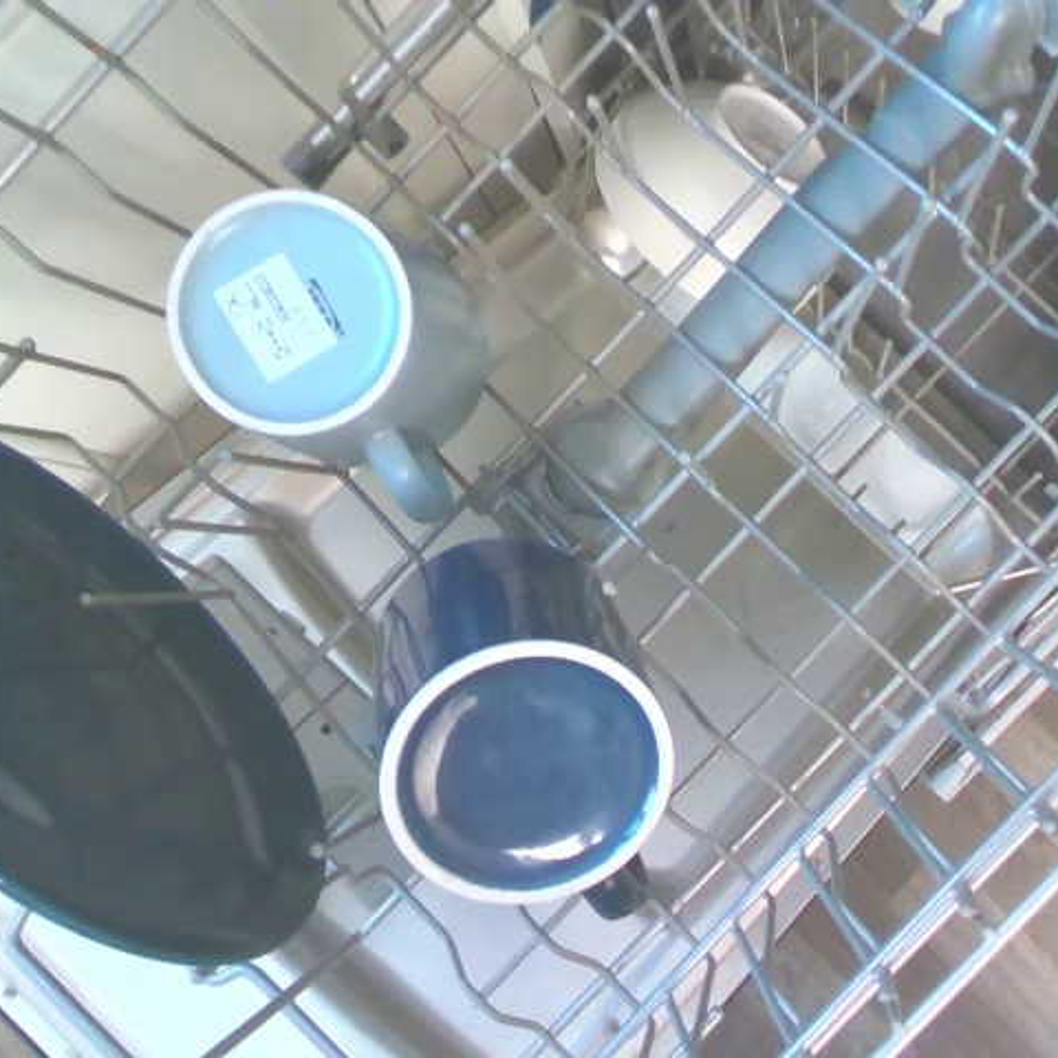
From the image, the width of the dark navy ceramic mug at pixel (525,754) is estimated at 7.9 centimeters.
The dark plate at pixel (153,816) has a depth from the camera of 40.8 centimeters.
